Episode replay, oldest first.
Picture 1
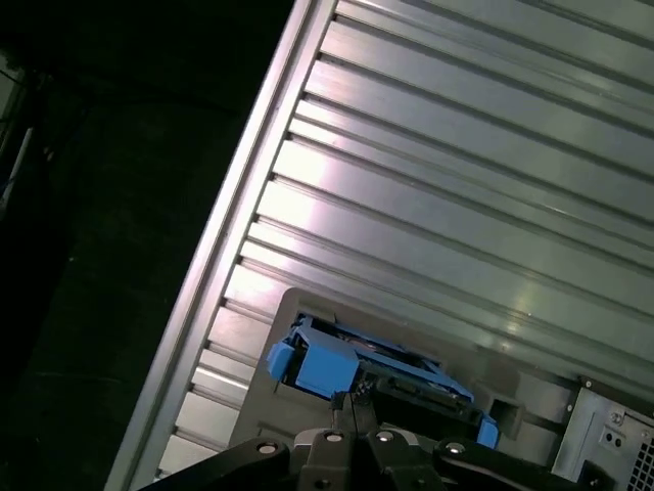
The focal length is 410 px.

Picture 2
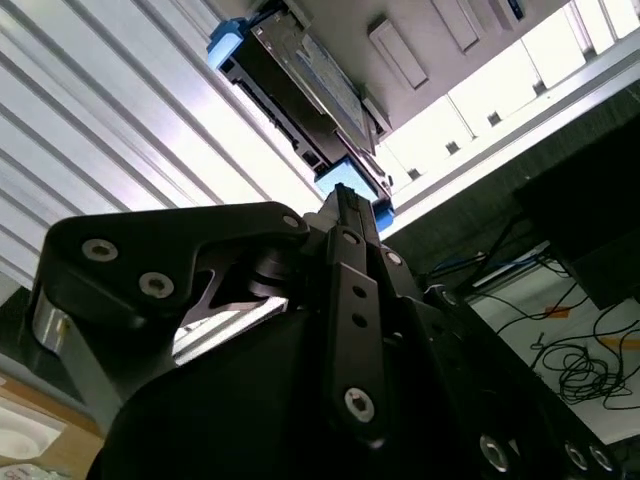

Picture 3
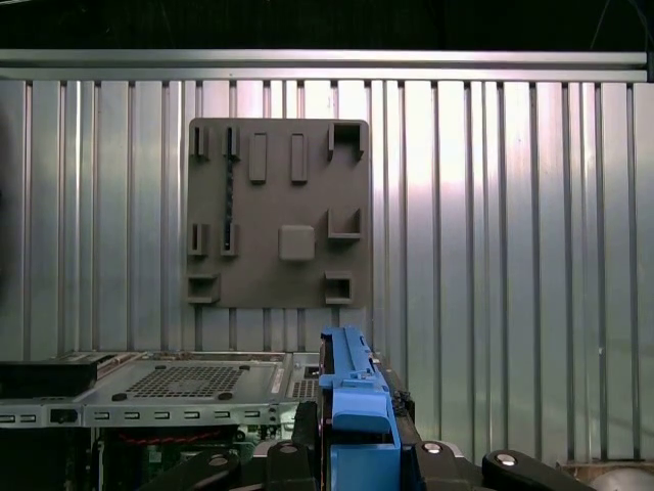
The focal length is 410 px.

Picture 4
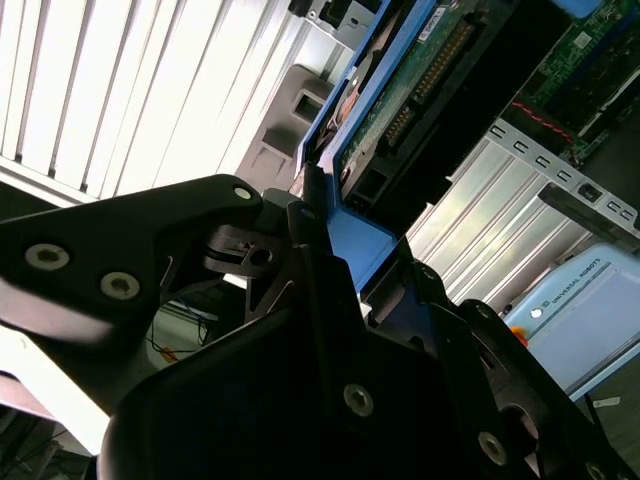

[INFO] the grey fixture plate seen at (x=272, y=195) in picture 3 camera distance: 45.8 centimeters
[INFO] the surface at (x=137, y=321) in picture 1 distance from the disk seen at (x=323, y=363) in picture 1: 113.7 centimeters
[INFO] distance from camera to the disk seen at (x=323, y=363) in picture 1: 19.7 centimeters
